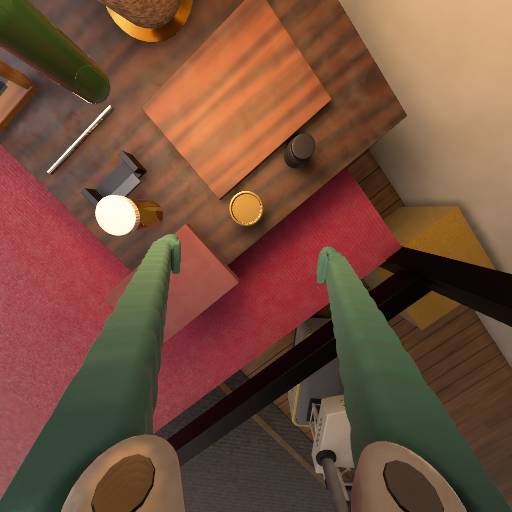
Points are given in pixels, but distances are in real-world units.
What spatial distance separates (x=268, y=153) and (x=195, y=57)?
0.808ft

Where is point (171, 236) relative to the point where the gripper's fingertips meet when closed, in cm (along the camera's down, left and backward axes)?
(-2.6, 10.2, 2.8)

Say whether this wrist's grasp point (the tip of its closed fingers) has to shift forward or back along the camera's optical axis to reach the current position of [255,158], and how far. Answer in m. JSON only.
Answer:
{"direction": "forward", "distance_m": 0.195}

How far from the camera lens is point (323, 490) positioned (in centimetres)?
181.2

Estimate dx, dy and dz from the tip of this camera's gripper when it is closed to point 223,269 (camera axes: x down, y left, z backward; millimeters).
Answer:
(34, 76, -242)

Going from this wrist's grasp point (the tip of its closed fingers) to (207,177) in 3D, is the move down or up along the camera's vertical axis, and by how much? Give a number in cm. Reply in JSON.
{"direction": "up", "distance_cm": 18.8}

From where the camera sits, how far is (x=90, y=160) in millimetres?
510

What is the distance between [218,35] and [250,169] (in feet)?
0.891

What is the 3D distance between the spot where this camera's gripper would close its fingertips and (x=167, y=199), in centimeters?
34.6

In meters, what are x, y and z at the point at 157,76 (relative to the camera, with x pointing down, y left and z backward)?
(-0.403, 0.221, -0.475)

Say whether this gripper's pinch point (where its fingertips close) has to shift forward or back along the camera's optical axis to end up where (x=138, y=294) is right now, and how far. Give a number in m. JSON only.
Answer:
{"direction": "back", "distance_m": 0.184}

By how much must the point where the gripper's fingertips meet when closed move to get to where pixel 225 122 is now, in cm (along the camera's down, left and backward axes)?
(-30.4, 6.1, -17.7)

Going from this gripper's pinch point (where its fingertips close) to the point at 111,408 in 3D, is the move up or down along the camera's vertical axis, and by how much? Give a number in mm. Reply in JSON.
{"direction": "down", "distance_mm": 38}

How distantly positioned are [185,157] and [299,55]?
32.9 centimetres

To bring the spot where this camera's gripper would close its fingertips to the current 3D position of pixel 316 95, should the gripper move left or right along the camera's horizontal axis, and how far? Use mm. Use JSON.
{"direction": "right", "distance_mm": 143}

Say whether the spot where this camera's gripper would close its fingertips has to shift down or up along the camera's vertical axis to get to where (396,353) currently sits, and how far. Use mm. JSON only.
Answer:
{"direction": "down", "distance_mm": 39}

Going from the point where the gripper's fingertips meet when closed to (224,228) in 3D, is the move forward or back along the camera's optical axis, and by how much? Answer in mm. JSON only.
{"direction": "forward", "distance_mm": 249}

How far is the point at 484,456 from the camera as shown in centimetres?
178.5

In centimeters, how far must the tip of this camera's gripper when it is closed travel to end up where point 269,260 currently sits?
40.8

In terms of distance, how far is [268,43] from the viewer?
1.471ft
